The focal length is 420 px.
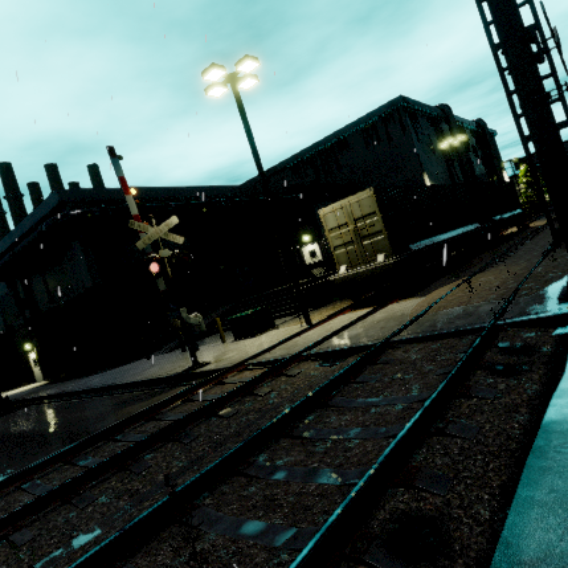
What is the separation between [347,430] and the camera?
17.4 ft

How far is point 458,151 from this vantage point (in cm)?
4964

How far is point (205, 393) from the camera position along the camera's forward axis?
401 inches

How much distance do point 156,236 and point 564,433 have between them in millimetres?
12071

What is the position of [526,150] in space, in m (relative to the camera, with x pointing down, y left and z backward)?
(-2.60, -4.69, -8.12)

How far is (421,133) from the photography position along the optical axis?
45.6m

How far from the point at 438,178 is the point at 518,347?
4385 centimetres

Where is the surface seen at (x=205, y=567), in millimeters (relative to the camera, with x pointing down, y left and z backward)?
(2296, 635, -3508)

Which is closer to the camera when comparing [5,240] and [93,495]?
[93,495]

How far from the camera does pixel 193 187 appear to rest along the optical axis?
103 feet

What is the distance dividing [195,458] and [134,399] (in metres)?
7.82

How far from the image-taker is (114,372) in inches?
850

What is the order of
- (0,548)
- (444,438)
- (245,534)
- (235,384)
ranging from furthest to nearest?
(235,384) → (0,548) → (444,438) → (245,534)

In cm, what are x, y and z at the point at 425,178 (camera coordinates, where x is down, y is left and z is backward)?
(-1050, -1396, -4148)

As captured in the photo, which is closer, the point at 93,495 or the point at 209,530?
the point at 209,530

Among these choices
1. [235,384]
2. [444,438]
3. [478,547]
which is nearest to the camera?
[478,547]

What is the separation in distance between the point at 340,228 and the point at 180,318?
23.0 feet

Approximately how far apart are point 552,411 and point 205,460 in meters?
4.42

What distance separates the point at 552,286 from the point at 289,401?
6240mm

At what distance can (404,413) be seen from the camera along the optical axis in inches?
208

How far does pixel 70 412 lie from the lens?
1476cm

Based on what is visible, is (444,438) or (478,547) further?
(444,438)

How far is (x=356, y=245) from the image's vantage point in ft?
52.9
